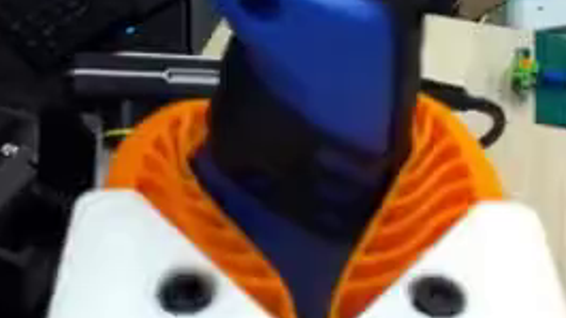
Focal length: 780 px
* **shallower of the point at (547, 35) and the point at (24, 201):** the point at (24, 201)
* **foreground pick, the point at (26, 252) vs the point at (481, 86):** the point at (26, 252)
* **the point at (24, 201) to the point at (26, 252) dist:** 1.0 inches
